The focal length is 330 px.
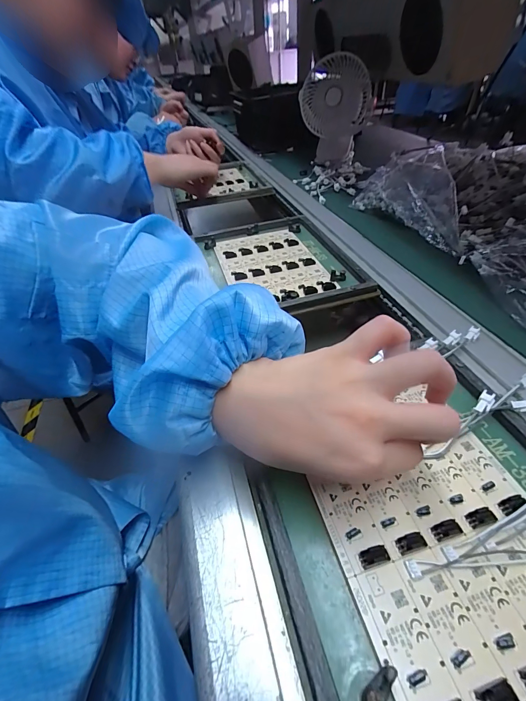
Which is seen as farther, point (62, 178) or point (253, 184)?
point (253, 184)

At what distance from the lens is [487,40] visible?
2.661 ft

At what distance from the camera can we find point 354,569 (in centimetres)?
18.9

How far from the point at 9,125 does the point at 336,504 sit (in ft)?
1.573

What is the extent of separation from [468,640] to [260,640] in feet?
0.342

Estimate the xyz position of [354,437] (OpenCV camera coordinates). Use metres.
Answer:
(0.046, 0.044, 0.162)

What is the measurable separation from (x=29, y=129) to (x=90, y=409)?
84.0 centimetres

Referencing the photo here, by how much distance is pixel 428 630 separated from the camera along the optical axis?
167mm

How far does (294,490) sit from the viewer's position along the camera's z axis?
0.737ft

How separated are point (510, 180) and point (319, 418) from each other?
500mm

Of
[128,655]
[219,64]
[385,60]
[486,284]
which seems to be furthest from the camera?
[219,64]

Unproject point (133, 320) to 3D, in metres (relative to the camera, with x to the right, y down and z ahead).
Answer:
(-0.092, -0.021, 0.232)

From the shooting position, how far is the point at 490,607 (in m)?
0.172

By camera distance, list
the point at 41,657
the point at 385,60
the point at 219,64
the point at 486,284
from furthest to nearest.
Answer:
the point at 219,64 → the point at 385,60 → the point at 486,284 → the point at 41,657

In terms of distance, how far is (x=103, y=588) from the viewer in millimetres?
248

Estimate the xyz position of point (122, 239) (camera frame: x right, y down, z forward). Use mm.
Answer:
(-116, -91, 268)

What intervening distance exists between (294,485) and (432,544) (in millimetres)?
88

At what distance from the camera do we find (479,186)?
476 mm

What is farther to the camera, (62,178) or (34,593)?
(62,178)

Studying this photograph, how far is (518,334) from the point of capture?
0.313 m

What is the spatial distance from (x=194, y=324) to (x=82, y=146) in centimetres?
38.0

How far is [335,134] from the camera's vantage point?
2.441 ft
